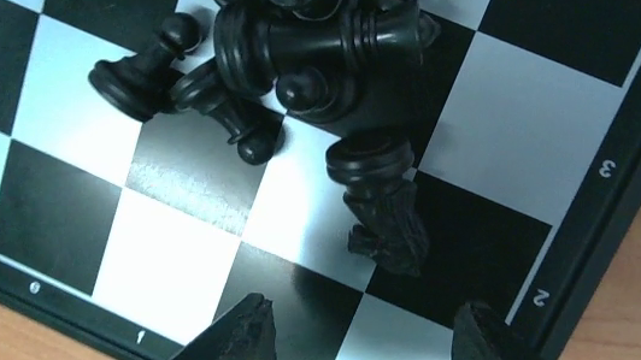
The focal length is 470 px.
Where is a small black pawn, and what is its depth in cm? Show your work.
Location: (136, 82)
Edge pixels: (109, 102), (199, 44)
Size in the image = √((199 - 109)² + (102 - 44)²) = 107 px
Real size ≈ 2.2 cm
Distance from the camera = focal length × real size / size in the image = 470 × 2.2 / 107 = 9.7 cm
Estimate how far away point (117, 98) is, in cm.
9.4
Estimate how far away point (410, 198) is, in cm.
9.6
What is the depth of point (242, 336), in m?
0.07
